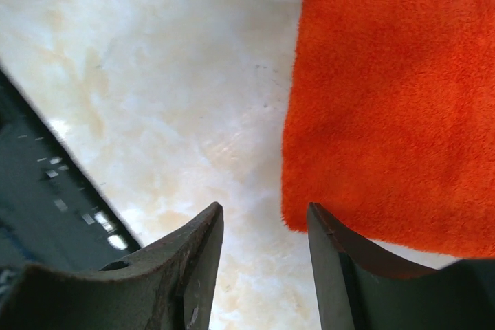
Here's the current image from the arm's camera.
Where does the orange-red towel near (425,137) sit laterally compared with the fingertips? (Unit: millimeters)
80 millimetres to the right.
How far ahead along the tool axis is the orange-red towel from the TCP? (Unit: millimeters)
26 millimetres.
